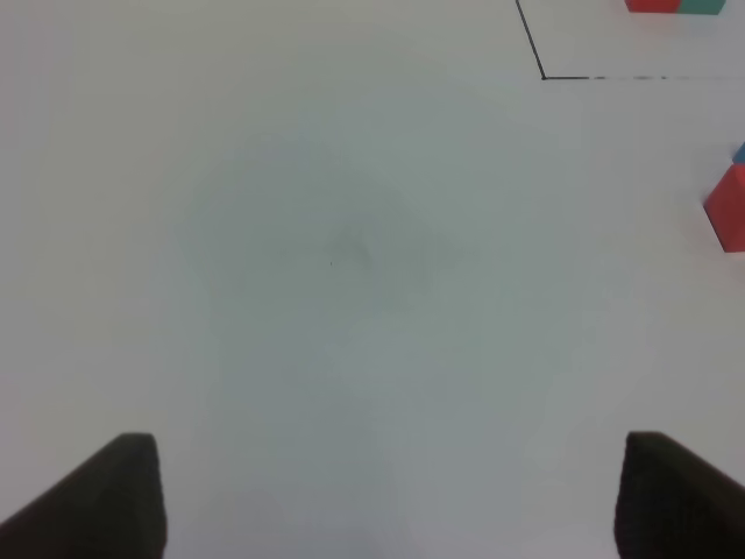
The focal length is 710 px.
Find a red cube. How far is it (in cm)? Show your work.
Position in the image: (725, 203)
Endpoints: (724, 175), (724, 249)
Apparent size = 249 - 175 = 74 px
True size ~ 4.6 cm
Depth = focal length * true size / apparent size = 710 * 4.6 / 74 = 44.1 cm
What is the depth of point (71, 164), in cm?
45.1
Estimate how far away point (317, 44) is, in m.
0.528
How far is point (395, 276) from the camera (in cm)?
41.8
